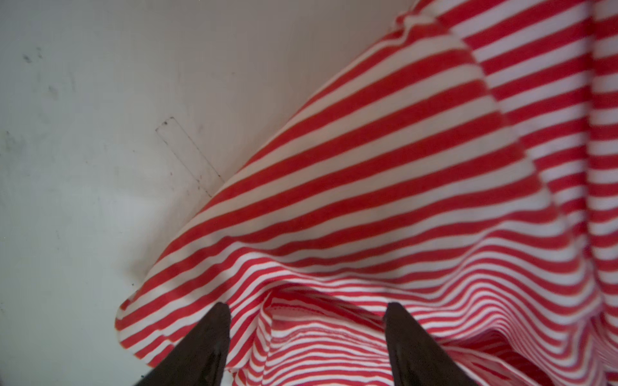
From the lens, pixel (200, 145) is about 11 centimeters away.
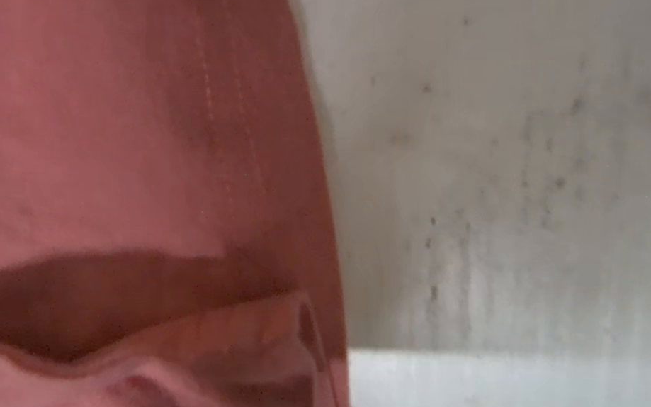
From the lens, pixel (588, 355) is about 12 centimeters away.
